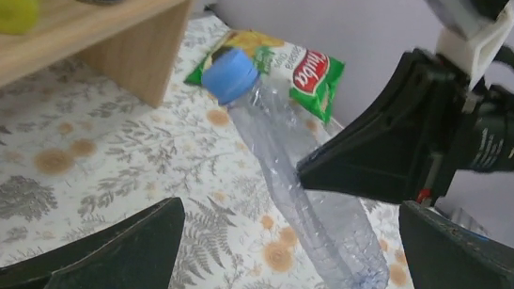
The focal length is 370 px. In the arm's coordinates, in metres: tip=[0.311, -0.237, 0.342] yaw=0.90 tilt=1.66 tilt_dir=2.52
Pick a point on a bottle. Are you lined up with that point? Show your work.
Bottle: pixel (315, 216)
Spot straight below the gripper: below the image
Offset right in the image ≈ 0.062 m
Offset up in the image ≈ 0.073 m
Image right, in the arm's axes = (cos(yaw), sin(yaw)) = (cos(0.90), sin(0.90)) = (0.622, 0.783)
Image up, in the arm's axes = (-sin(yaw), cos(yaw)) = (-0.783, 0.622)
Move = offset right × image right + offset up × image up = 0.062 × (0.622, 0.783) + 0.073 × (-0.783, 0.622) = (-0.019, 0.094) m
Goal = tip + move = (0.311, -0.237) + (-0.019, 0.094) = (0.292, -0.143) m
Distance to move = √((-0.019)² + 0.094²) = 0.096 m
Lined up (within 0.02 m)? 0.096 ≥ 0.02, so no
